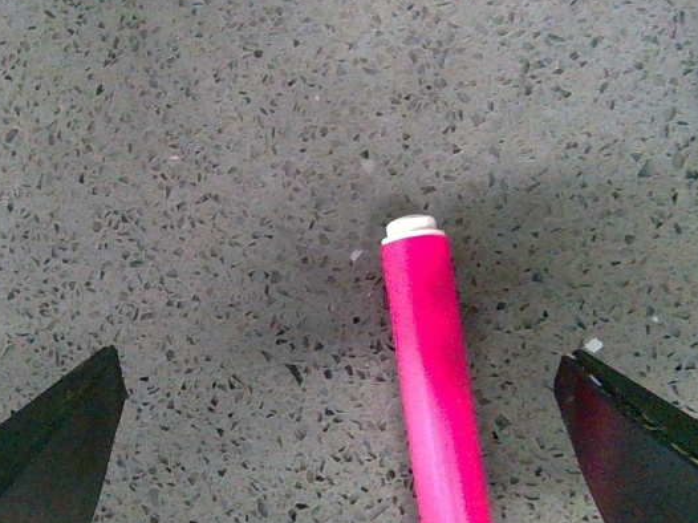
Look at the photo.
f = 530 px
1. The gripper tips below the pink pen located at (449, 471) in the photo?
No
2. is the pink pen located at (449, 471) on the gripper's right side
Yes
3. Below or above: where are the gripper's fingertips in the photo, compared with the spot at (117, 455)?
Above
